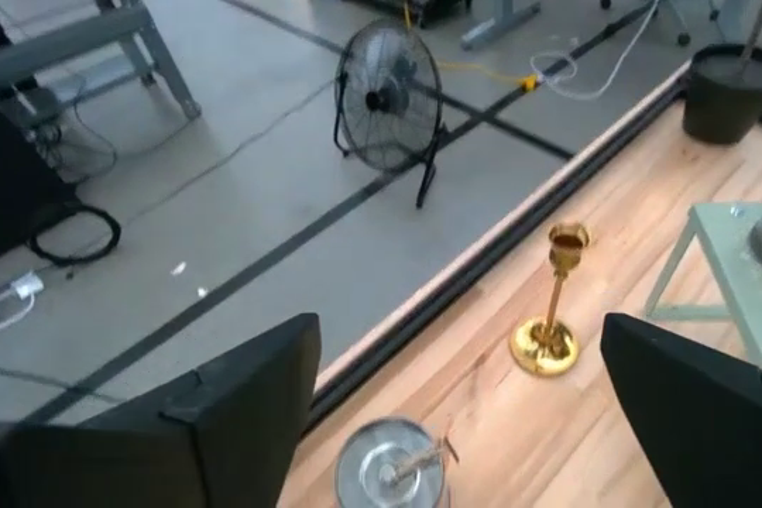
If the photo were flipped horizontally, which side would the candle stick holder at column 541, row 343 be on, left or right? left
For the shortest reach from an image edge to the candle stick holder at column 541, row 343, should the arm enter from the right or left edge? right
